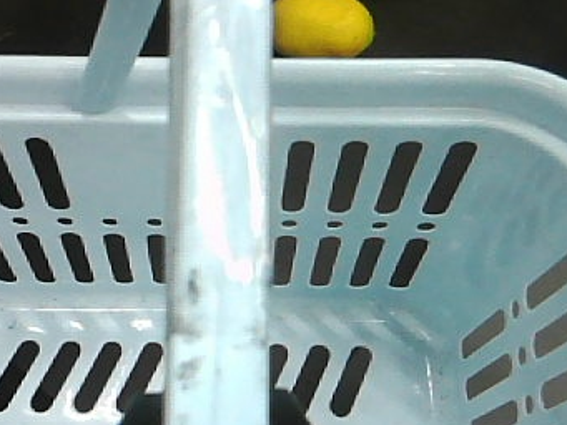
- point [300, 67] observed depth (centimetres): 24.0
- Euclidean distance point [336, 246] to point [240, 397] (centimetres): 23.3
- measured depth of point [331, 180] (centimetres): 27.8
